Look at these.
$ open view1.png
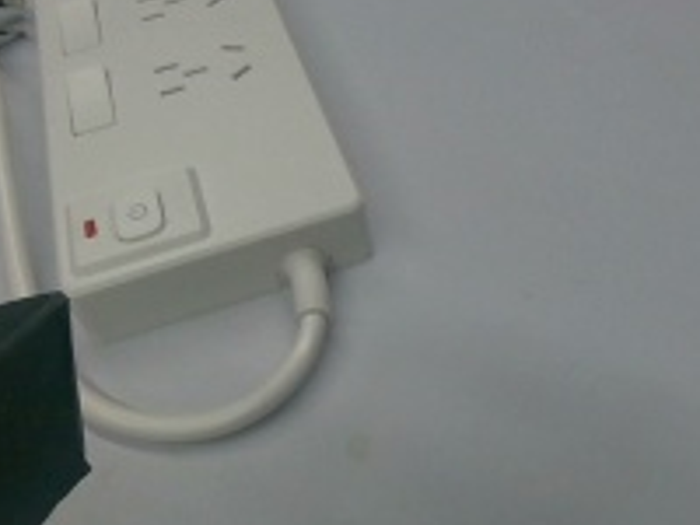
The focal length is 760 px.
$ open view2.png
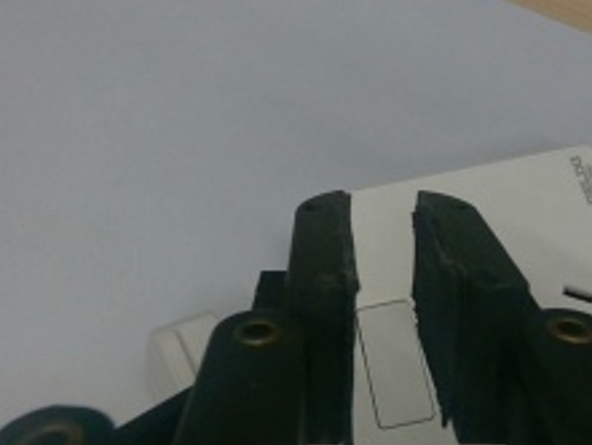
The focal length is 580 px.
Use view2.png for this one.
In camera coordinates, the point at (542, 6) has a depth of 23.0 centimetres.
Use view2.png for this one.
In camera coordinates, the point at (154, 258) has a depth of 18.9 centimetres.
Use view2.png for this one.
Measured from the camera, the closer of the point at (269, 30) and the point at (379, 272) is the point at (379, 272).
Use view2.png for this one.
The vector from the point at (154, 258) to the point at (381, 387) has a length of 8.7 centimetres.
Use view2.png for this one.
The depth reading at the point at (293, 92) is 20.6 centimetres.
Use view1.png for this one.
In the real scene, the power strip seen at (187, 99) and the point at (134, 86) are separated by 2.2 centimetres, point to point.
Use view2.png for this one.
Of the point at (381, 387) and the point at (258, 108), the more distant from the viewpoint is the point at (258, 108).
